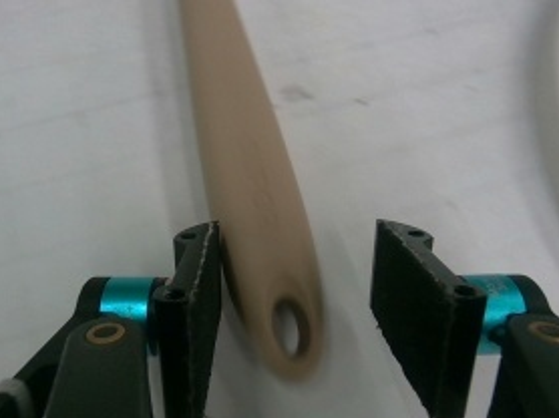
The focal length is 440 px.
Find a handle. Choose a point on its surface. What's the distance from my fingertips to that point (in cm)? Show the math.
Where the fingertips would meet: pixel (287, 266), depth ≈ 11.2 cm
Handle: pixel (260, 201), depth ≈ 10.1 cm
Ahead = object depth - fingertip depth = 10.1 - 11.2 = -1.1 cm
Right of the fingertips ≈ -0.7 cm
Down from the fingertips ≈ -1.5 cm
Total distance = √(ahead² + right² + down²) = √((-1.1)² + (-0.7)² + (-1.5)²) = 2.0 cm
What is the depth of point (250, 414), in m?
0.106
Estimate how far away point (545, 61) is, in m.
0.140
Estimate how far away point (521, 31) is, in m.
0.154
